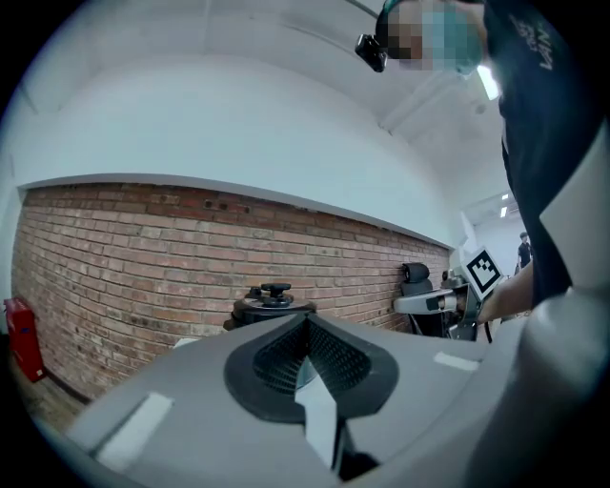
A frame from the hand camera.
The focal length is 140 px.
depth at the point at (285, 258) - 72 centimetres
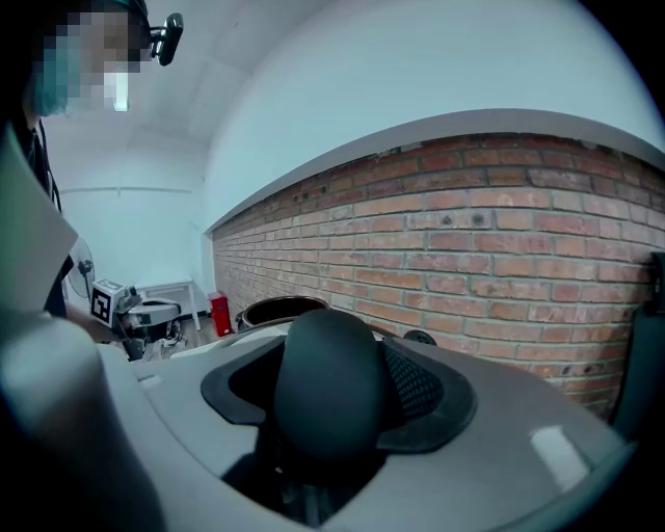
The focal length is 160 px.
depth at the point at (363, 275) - 55 centimetres
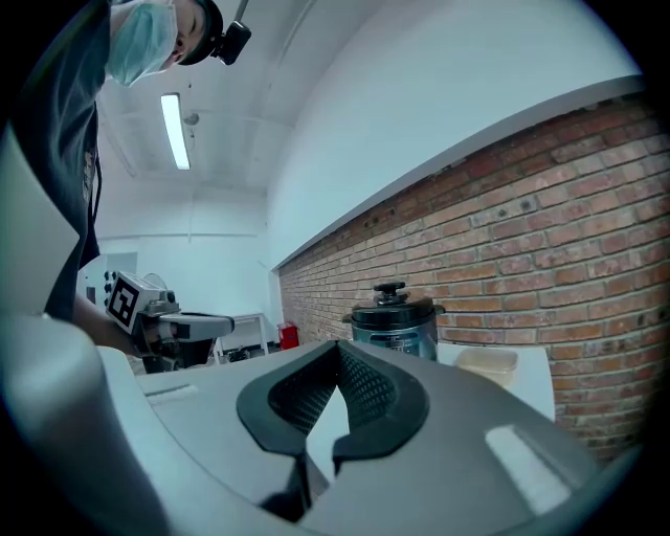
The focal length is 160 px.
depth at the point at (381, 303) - 44 centimetres
